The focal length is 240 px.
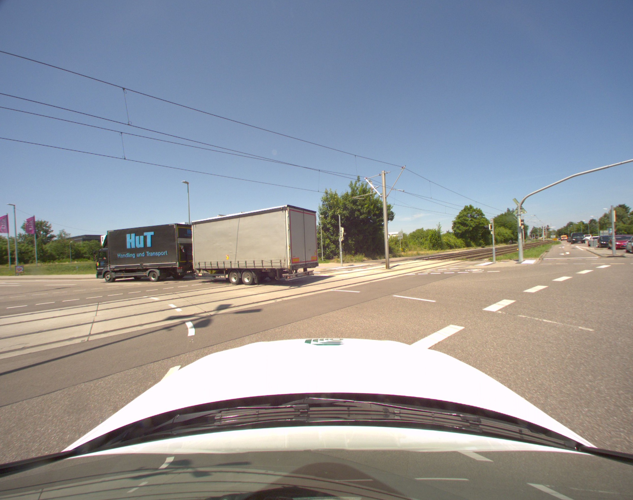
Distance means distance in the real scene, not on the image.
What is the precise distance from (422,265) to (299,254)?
460 inches

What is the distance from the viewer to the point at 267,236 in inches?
449

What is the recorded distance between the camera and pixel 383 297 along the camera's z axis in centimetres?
748

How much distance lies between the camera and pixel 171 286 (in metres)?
13.3

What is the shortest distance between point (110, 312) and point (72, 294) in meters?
6.81

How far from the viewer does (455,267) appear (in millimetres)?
15285

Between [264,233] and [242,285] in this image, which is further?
[242,285]

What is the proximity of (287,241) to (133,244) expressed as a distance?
12492 millimetres

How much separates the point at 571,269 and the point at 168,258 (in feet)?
73.0

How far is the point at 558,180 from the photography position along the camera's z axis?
16.0 meters

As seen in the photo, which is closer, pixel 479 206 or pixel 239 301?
pixel 239 301

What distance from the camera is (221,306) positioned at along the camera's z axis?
7.69 metres

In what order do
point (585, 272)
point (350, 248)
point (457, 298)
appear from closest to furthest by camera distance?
point (457, 298)
point (585, 272)
point (350, 248)

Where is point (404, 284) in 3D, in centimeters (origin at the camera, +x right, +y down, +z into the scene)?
(342, 147, 971)

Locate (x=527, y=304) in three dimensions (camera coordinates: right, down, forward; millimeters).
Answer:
(4904, 1309, 5629)

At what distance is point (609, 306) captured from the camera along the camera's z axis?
5.14 meters

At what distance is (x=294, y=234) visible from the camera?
10676mm

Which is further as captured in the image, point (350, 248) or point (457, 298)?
point (350, 248)

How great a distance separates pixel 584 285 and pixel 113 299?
17.2m

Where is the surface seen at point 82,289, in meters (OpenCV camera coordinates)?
(-13.51, 2.31, 13.42)

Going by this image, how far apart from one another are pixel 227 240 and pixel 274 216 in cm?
346

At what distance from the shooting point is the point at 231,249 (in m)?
12.8

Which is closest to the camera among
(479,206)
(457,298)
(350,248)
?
(457,298)
